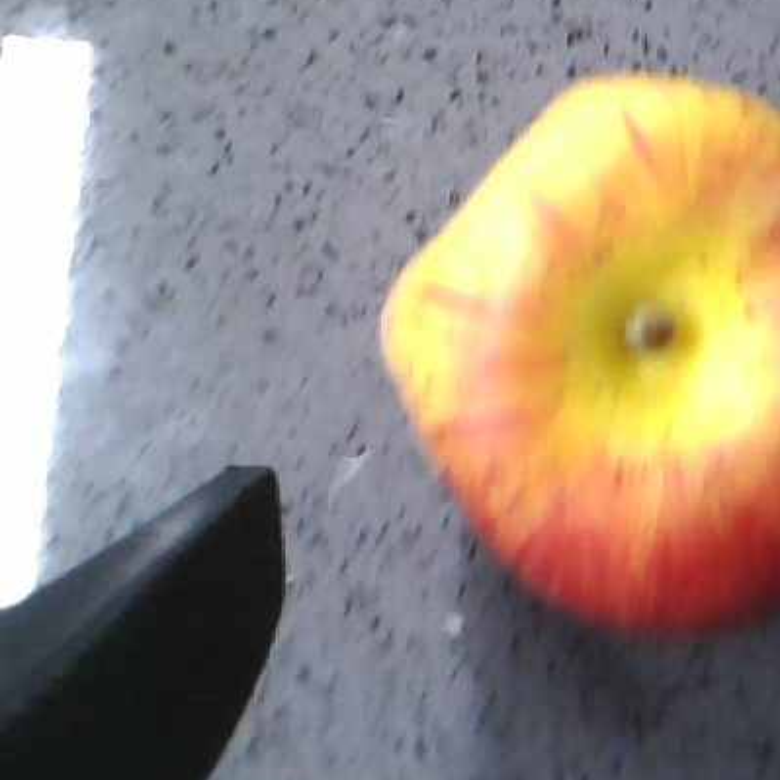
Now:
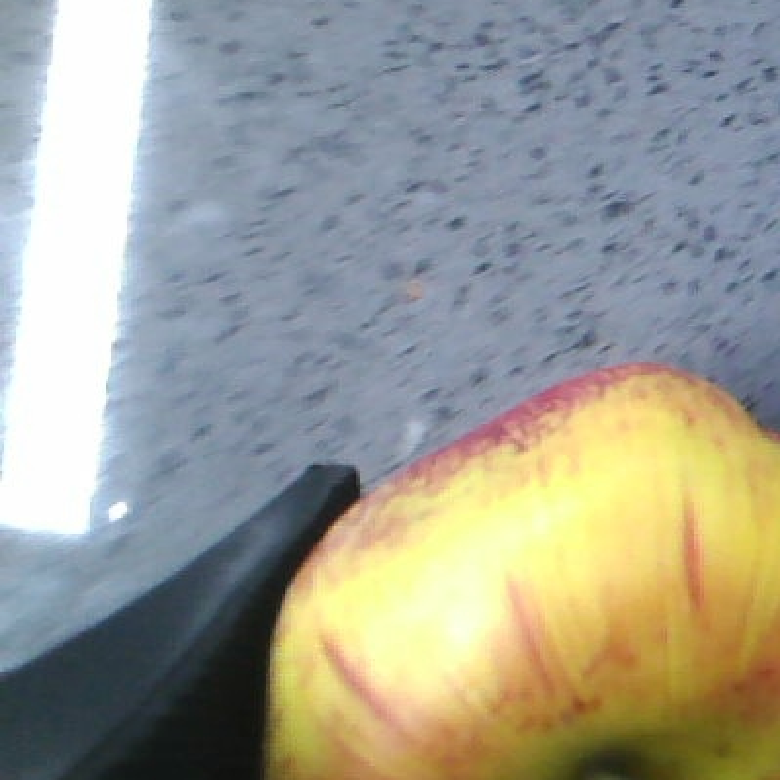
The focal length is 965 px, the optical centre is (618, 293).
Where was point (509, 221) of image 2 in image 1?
[478, 51]
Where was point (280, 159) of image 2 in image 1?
[264, 0]
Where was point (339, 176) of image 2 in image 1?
[319, 14]
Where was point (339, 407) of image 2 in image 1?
[328, 227]
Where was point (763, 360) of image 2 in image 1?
hidden
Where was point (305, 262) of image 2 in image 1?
[291, 94]
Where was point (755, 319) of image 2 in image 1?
hidden
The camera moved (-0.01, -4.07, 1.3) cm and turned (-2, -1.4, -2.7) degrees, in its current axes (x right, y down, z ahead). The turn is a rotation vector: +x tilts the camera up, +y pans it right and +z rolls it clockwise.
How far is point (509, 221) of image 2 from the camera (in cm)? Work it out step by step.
Match in image 1: (478, 51)
Lens distortion: small
With the camera's turn undone = (478, 51) rotated by (2, 1.4, 2.7) degrees = (513, 10)
Disparity in y = 10 - 221 = -211 px
Pixels from centre = 10 - 293 = -283 px
Depth = (focal length * move down - pixels from centre * move ahead) / disparity = (965 * (-4.07) - (-283) * 1.3) / (-211) = (-3927.55 - (-367.9)) / (-211) = -3559.65 / (-211) = 16.9 cm
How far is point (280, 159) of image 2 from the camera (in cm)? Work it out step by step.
Match in image 1: (264, 0)
Lens distortion: small
With the camera's turn undone = (264, 0) rotated by (2, 1.4, 2.7) degrees = (302, -50)
Disparity in y = -50 - 159 = -209 px
Pixels from centre = -50 - 293 = -343 px
Depth = (focal length * move down - pixels from centre * move ahead) / disparity = (965 * (-4.07) - (-343) * 1.3) / (-209) = (-3927.55 - (-445.9)) / (-209) = -3481.65 / (-209) = 16.7 cm
